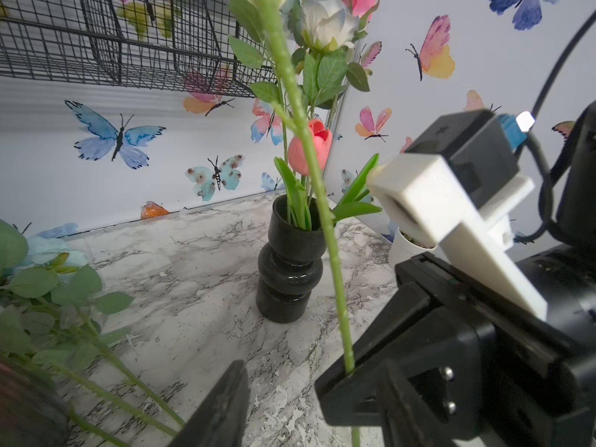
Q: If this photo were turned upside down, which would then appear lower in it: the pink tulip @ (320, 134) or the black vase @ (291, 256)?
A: the pink tulip
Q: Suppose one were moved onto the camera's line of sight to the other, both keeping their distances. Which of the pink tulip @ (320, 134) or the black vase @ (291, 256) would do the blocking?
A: the pink tulip
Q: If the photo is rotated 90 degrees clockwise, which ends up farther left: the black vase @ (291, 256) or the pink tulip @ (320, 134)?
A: the black vase
